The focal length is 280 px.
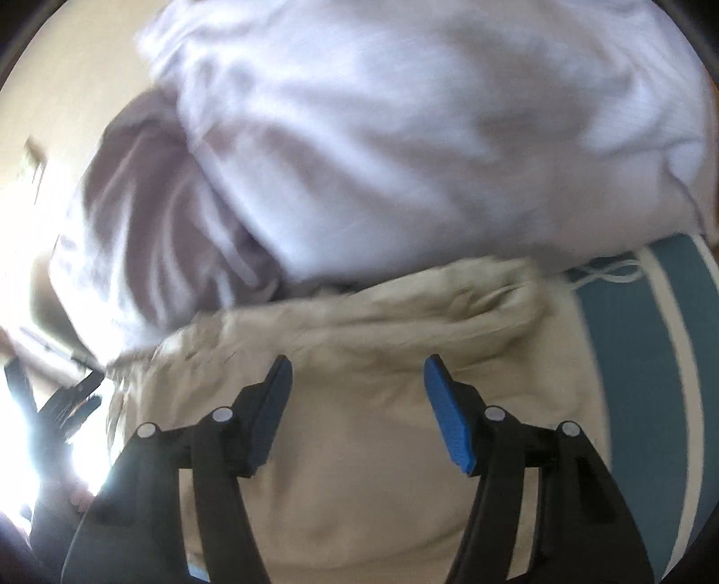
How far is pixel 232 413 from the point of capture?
0.241 feet

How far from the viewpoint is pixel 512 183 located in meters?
0.171

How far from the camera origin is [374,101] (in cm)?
14.4

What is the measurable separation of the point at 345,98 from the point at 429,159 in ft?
0.227

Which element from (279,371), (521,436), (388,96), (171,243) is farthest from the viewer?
(171,243)

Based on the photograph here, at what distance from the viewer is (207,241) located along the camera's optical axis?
253mm

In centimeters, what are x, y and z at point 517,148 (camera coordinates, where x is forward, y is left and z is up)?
(15.6, -11.5, 10.4)

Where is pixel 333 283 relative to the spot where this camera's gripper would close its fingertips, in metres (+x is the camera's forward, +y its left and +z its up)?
(0.137, 0.024, 0.045)

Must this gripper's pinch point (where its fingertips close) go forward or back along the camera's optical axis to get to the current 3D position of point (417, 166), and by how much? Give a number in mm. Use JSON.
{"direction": "forward", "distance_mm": 41}

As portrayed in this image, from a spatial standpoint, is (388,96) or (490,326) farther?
(490,326)

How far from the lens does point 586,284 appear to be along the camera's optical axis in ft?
0.665

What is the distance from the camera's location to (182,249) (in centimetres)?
24.5

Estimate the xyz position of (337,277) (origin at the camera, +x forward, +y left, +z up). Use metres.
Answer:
(0.256, 0.018, 0.014)

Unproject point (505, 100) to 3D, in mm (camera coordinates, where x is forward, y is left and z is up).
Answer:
(128, -96, 125)

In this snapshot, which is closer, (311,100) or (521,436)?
(521,436)

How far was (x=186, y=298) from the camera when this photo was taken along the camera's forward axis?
0.263 metres

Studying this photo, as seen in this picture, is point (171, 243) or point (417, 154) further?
point (171, 243)

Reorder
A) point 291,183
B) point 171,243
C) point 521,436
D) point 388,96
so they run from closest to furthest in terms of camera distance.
point 521,436
point 388,96
point 291,183
point 171,243

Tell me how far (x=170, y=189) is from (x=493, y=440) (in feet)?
1.061

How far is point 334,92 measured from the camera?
0.473 feet

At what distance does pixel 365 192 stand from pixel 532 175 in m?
0.131

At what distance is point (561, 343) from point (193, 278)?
0.361 m

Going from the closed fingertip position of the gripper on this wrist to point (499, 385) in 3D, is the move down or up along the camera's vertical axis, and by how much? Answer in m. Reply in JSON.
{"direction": "down", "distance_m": 0.033}

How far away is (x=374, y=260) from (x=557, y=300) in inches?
6.99

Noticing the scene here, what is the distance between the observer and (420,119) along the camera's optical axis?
0.149 m

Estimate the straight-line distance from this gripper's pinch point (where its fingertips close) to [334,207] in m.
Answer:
0.131

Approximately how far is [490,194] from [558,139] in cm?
7.9
